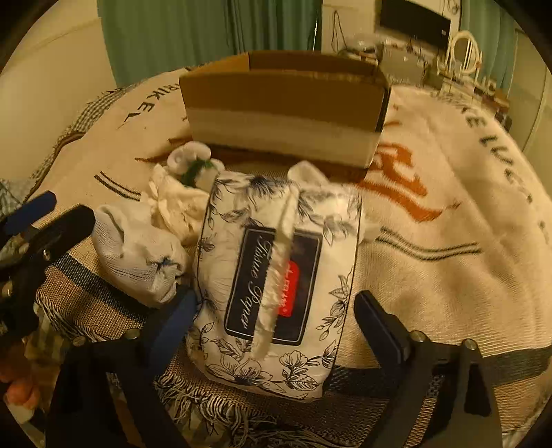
Report the depth value at point <428, 200>. Report lengths in millimetres. A rough figure will do.
Answer: I'd estimate 196 mm.
Distance of the cream blanket at <449, 224> from the lens, in millimetres? A rough figure will do.
Answer: Looks like 168 mm.
Where along the depth axis is the floral tissue pack at <276, 276>, counting from the camera, in millimetres? A rough figure will do.
Answer: The depth is 94 mm.
